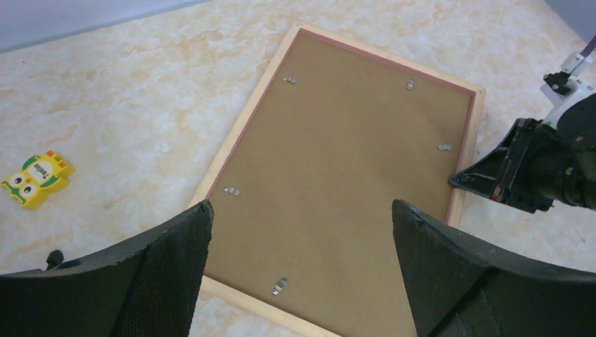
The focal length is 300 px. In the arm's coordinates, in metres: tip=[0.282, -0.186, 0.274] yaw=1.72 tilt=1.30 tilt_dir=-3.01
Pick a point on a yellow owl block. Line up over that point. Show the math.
Yellow owl block: at (36, 180)
Going straight down, the gripper lands at: (289, 269)
Gap right in the picture ≈ -0.326 m
Gap up in the picture ≈ 0.100 m
Picture right, in the arm's axes = (cos(yaw), sin(yaw)) = (cos(1.72), sin(1.72)) = (-0.149, 0.989)
Picture up, in the arm's axes = (-sin(yaw), cos(yaw)) = (-0.989, -0.149)
Move = gap right × picture right + gap up × picture up = -0.326 × (-0.149, 0.989) + 0.100 × (-0.989, -0.149) = (-0.050, -0.337) m
Goal = tip + move = (0.282, -0.186) + (-0.050, -0.337) = (0.232, -0.523) m
Distance to move = √((-0.050)² + (-0.337)²) = 0.341 m
Lined up already (within 0.02 m)? 0.341 ≥ 0.02, so no
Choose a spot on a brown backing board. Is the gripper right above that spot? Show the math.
Brown backing board: at (337, 182)
Going straight down, the gripper lands at: (289, 269)
Gap right in the picture ≈ 0.064 m
Gap up in the picture ≈ 0.117 m
Picture right, in the arm's axes = (cos(yaw), sin(yaw)) = (cos(1.72), sin(1.72)) = (-0.149, 0.989)
Picture up, in the arm's axes = (-sin(yaw), cos(yaw)) = (-0.989, -0.149)
Move = gap right × picture right + gap up × picture up = 0.064 × (-0.149, 0.989) + 0.117 × (-0.989, -0.149) = (-0.125, 0.046) m
Goal = tip + move = (0.282, -0.186) + (-0.125, 0.046) = (0.157, -0.140) m
Distance to move = √((-0.125)² + 0.046²) = 0.133 m
Lined up (within 0.02 m)? 0.133 ≥ 0.02, so no
